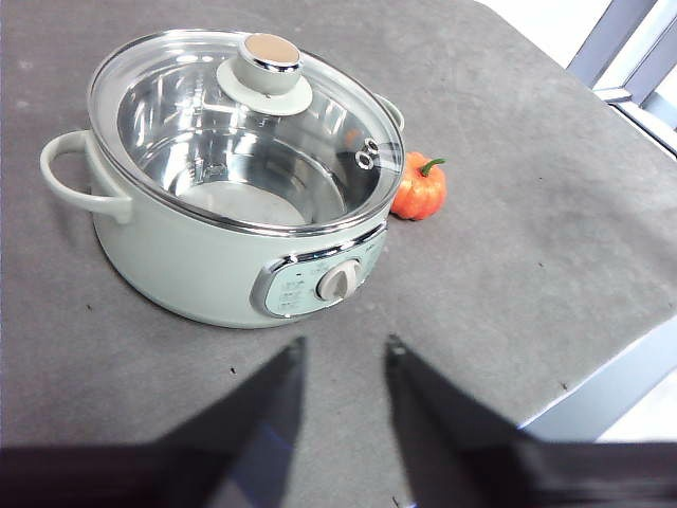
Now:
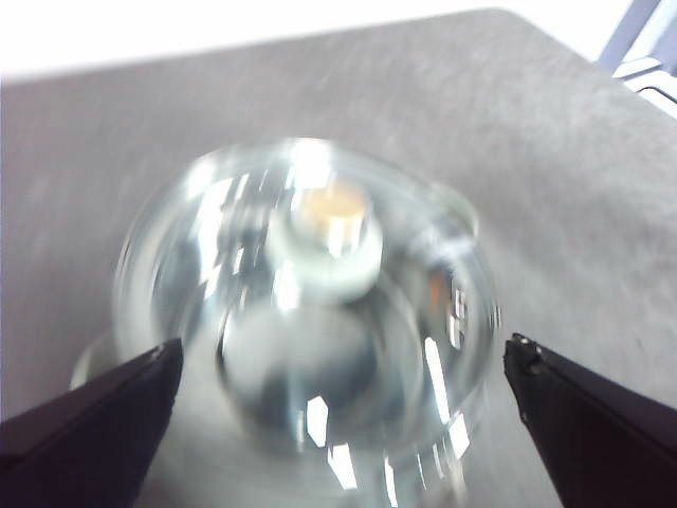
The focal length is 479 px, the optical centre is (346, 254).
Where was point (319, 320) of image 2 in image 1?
[261, 201]
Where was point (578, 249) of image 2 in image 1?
[503, 191]
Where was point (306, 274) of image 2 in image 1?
[241, 102]
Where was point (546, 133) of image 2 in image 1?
[494, 102]
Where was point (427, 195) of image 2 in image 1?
[364, 92]
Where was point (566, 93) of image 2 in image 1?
[519, 76]
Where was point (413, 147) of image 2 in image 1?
[371, 93]
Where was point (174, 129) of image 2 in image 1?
hidden
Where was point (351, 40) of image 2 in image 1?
[330, 2]
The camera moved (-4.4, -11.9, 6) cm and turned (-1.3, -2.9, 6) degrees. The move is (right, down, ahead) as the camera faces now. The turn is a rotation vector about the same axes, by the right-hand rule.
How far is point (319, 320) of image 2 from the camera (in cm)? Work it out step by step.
Match in image 1: (261, 201)
Lens distortion: small
Without the rotation = (261, 201) rotated by (1.3, 2.9, -6) degrees = (280, 198)
Disparity in y = 198 - 320 = -122 px
Pixels from centre = 198 - 254 = -56 px
Depth = (focal length × move down - pixels from centre × move ahead) / disparity = (479 × (-11.9) - (-56) × 6) / (-122) = (-5700.1 - (-336)) / (-122) = -5364.1 / (-122) = 44.0 cm
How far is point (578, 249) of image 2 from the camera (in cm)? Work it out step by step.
Match in image 1: (503, 191)
Lens distortion: small
Without the rotation = (503, 191) rotated by (1.3, 2.9, -6) degrees = (523, 161)
Disparity in y = 161 - 249 = -88 px
Pixels from centre = 161 - 254 = -93 px
Depth = (focal length × move down - pixels from centre × move ahead) / disparity = (479 × (-11.9) - (-93) × 6) / (-88) = (-5700.1 - (-558)) / (-88) = -5142.1 / (-88) = 58.4 cm
